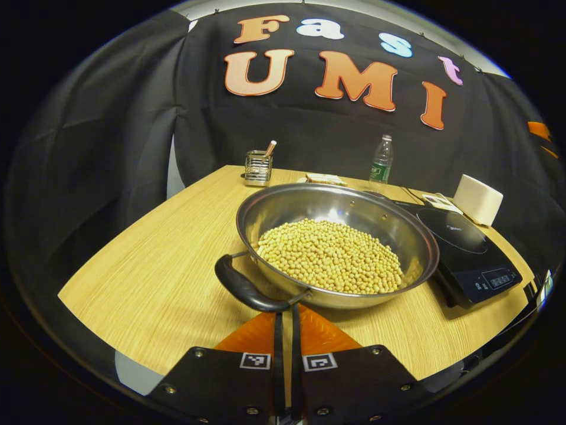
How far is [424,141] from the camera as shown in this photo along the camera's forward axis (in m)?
0.598

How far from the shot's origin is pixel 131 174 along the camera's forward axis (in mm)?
569

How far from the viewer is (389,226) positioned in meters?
0.295

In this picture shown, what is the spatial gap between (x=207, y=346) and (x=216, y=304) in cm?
6.1

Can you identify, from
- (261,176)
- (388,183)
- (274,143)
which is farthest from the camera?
(388,183)

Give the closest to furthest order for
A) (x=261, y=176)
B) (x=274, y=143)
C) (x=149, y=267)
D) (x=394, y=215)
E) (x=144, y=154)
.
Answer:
(x=149, y=267)
(x=394, y=215)
(x=274, y=143)
(x=261, y=176)
(x=144, y=154)

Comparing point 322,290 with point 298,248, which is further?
point 298,248

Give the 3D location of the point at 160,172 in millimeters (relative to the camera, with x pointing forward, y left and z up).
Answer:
(682, 538, 200)

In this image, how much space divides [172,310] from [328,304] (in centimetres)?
17.1

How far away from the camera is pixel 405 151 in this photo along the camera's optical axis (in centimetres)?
65.0

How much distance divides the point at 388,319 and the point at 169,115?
1.006 meters

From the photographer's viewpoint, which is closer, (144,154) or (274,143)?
(274,143)

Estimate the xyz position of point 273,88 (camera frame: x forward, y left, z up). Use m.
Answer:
(0.641, 0.040, 0.599)

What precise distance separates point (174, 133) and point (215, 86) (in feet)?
1.052

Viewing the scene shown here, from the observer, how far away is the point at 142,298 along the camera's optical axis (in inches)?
6.32

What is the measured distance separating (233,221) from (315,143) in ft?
1.867

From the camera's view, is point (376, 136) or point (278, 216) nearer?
point (278, 216)

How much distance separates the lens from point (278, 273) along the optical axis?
0.144 m

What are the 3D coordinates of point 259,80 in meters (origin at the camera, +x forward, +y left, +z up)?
(0.627, 0.105, 0.655)

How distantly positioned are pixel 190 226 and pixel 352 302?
31.0cm

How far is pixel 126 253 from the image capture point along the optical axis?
22.6 cm

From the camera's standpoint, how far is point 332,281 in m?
0.213

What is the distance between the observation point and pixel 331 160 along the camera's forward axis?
2.499 feet
